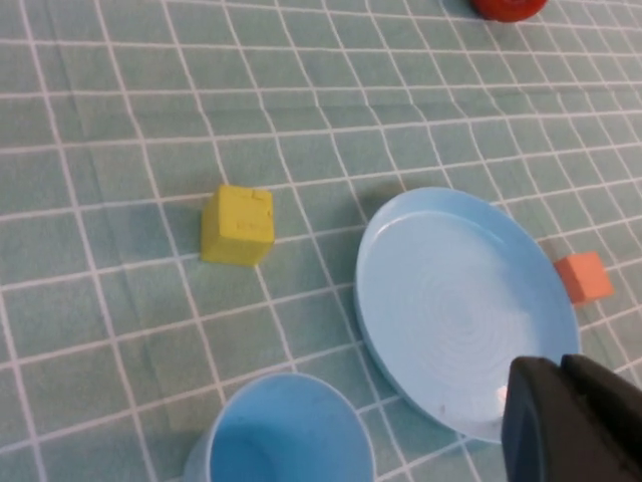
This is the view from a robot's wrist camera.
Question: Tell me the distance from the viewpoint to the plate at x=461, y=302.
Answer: 43.7 cm.

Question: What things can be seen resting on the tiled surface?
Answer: Blue cup, blue plate, yellow block, orange block, red object

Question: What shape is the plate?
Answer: Round

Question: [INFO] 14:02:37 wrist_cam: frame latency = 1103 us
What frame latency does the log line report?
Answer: The log line reports a frame latency of 1103 us.

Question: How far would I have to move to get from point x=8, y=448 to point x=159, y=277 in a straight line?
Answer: 11.3 cm.

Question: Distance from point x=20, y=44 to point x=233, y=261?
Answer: 20.1 cm.

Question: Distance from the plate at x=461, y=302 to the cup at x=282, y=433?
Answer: 18.1 cm.

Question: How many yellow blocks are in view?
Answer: There is one yellow block.

